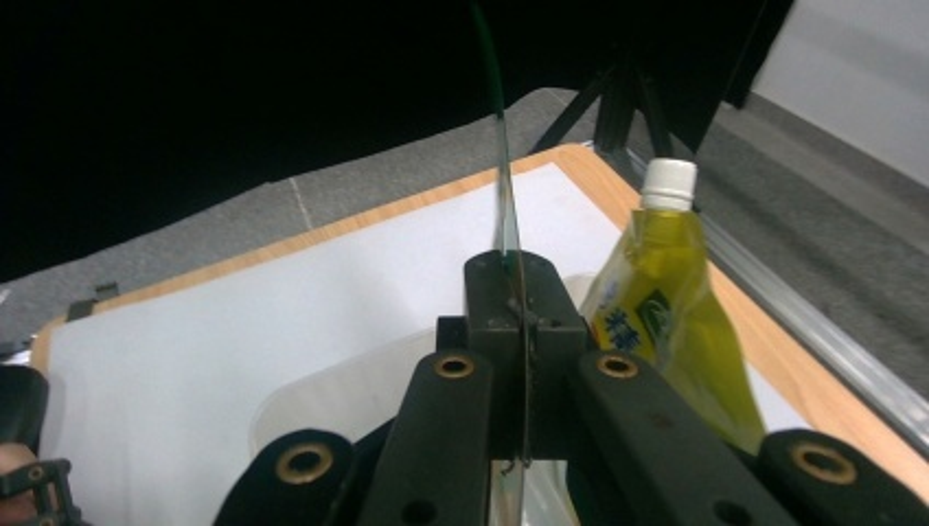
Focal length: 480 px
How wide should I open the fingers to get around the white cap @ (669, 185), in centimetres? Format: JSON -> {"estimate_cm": 1.9}
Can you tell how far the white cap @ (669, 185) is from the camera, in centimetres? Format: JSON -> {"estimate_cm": 19.5}
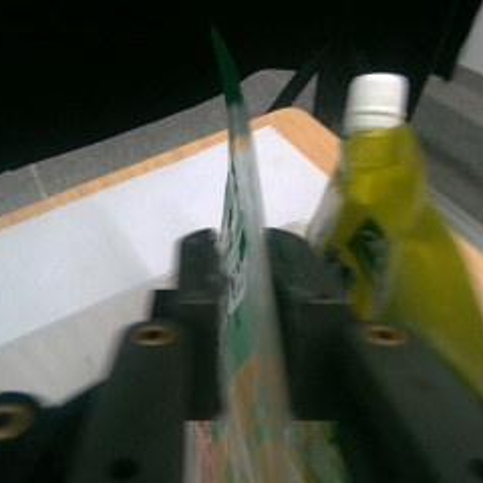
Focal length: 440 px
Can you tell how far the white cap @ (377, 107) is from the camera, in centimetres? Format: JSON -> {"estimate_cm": 16.3}
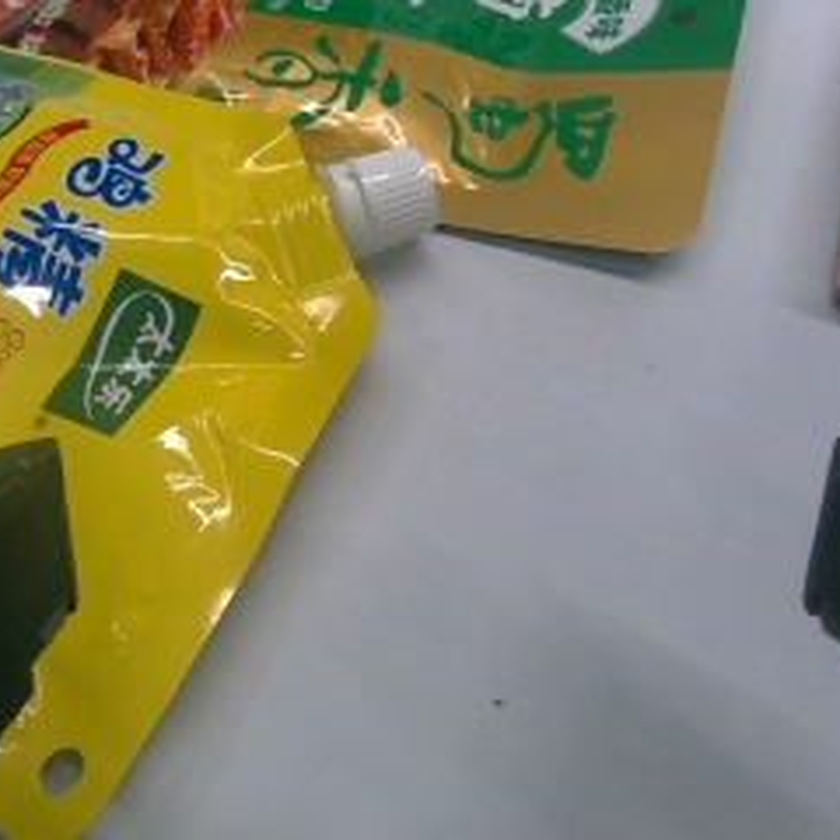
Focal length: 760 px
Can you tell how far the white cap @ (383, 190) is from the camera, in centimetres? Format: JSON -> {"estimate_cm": 16.2}
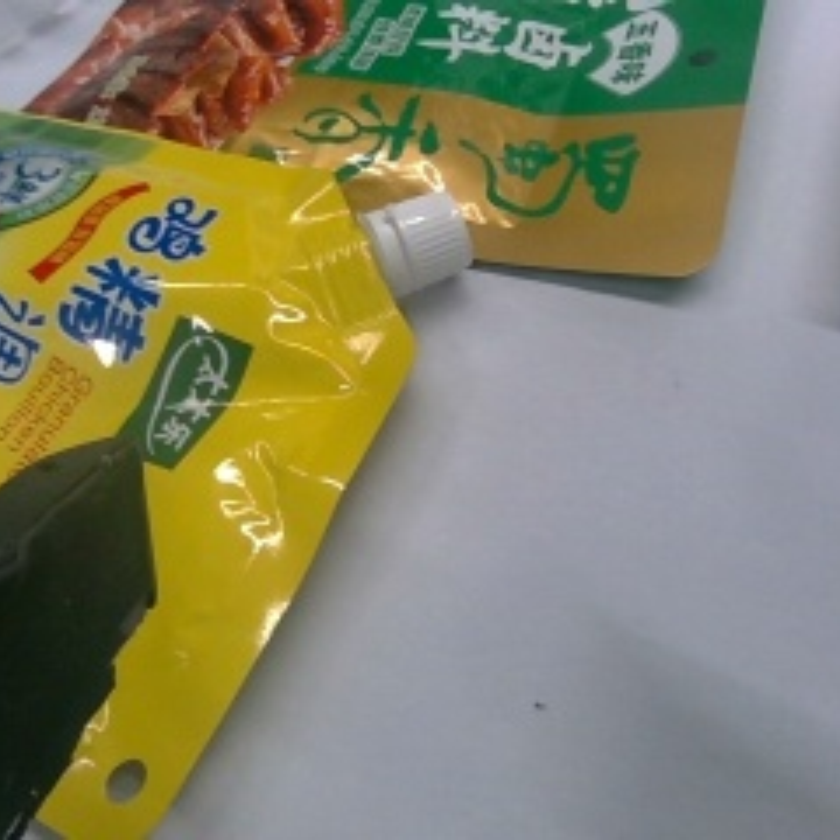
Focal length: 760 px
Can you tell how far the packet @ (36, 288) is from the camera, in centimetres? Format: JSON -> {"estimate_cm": 17.2}
